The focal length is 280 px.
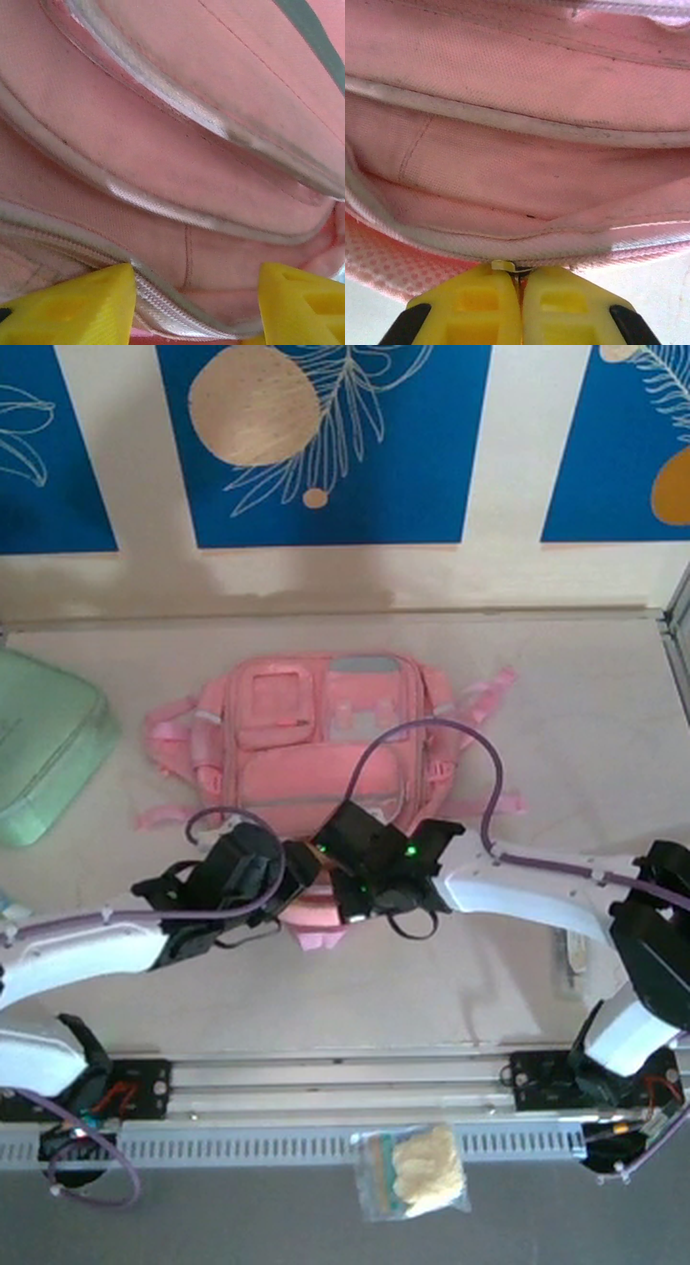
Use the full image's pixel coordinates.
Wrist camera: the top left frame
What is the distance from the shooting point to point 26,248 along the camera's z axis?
0.244 feet

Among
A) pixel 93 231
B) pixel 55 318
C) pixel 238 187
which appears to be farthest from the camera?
pixel 238 187

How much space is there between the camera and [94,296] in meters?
0.070

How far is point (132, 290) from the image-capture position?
8.7 centimetres

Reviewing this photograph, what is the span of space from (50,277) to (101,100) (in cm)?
5.2

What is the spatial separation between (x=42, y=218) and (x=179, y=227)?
51mm

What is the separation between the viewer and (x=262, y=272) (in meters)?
0.083

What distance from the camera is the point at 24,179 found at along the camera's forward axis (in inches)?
3.04

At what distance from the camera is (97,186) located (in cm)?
8.6

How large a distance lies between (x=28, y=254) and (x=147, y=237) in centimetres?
3.7

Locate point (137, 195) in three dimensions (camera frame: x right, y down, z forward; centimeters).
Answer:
(-1.1, 0.7, 9.2)

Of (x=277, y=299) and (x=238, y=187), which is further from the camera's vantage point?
(x=238, y=187)

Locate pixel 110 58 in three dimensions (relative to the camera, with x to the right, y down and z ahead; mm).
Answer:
(-18, -33, 83)

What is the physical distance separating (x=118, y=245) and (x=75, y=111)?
4.3 cm

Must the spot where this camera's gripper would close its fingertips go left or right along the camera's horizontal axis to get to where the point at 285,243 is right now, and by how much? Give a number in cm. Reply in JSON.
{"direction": "right", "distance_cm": 5.3}

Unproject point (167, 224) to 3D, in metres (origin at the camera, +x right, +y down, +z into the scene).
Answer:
(-0.002, 0.019, 0.104)

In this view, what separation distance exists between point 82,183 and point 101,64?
3.6cm

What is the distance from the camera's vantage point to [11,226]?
68 millimetres

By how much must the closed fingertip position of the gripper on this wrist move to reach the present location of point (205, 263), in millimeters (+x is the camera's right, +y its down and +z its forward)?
(6, 2, 20)

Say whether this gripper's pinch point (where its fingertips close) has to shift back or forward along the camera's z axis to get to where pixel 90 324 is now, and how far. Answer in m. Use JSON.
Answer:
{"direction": "back", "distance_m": 0.034}

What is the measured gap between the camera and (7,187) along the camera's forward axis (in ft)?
0.246

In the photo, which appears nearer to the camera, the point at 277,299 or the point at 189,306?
the point at 277,299

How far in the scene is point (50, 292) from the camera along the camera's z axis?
0.242ft

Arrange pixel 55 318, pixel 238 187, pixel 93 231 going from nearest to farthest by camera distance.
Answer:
1. pixel 55 318
2. pixel 93 231
3. pixel 238 187

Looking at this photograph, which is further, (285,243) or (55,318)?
(285,243)

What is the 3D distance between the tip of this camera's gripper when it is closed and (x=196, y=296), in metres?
0.021
